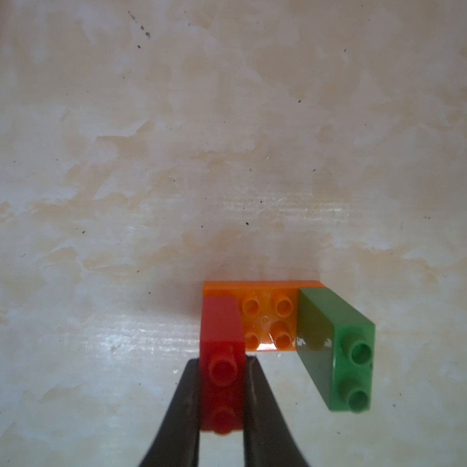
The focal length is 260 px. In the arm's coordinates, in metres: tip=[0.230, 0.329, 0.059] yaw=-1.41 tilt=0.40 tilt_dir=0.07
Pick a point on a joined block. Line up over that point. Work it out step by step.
Joined block: at (221, 336)
Going straight down, the gripper lands at: (217, 319)
Offset right in the picture ≈ -0.001 m
Offset up in the picture ≈ 0.019 m (measured in the arm's xy plane; from this camera angle, the point appears below the landing spot)
Picture right, in the arm's axes = (cos(yaw), sin(yaw)) = (cos(-1.41), sin(-1.41)) = (0.160, -0.987)
Picture up, in the arm's axes = (-sin(yaw), cos(yaw)) = (0.987, 0.160)
Move = offset right · picture right + offset up · picture up = -0.001 · (0.160, -0.987) + 0.019 · (0.987, 0.160) = (0.019, 0.004) m
Goal = tip + move = (0.230, 0.329) + (0.019, 0.004) = (0.249, 0.333) m
Length of the move = √(0.019² + 0.004²) = 0.019 m
Already lined up (within 0.02 m)? 0.019 < 0.02, so yes
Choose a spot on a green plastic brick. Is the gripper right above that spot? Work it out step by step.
Green plastic brick: at (335, 329)
Going straight down, the gripper lands at: (217, 319)
Offset right in the picture ≈ 0.041 m
Offset up in the picture ≈ 0.016 m (measured in the arm's xy plane; from this camera angle, the point appears below the landing spot)
Picture right, in the arm's axes = (cos(yaw), sin(yaw)) = (cos(-1.41), sin(-1.41)) = (0.160, -0.987)
Picture up, in the arm's axes = (-sin(yaw), cos(yaw)) = (0.987, 0.160)
Move = offset right · picture right + offset up · picture up = 0.041 · (0.160, -0.987) + 0.016 · (0.987, 0.160) = (0.022, -0.038) m
Goal = tip + move = (0.230, 0.329) + (0.022, -0.038) = (0.252, 0.291) m
Length of the move = √(0.022² + (-0.038)²) = 0.044 m
Lined up (within 0.02 m)? 0.044 ≥ 0.02, so no
